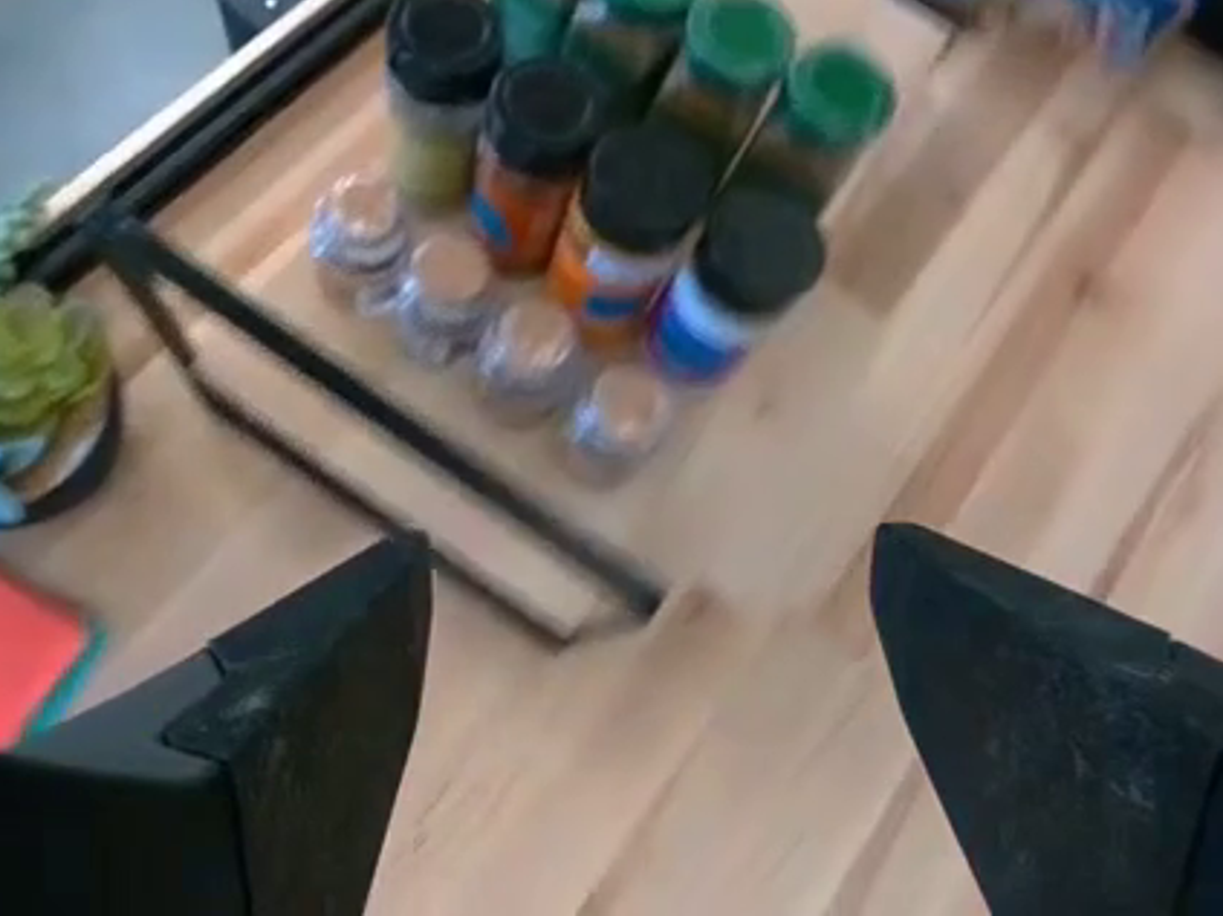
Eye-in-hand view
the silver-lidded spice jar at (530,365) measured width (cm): 4.0
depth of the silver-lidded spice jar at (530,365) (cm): 35.6
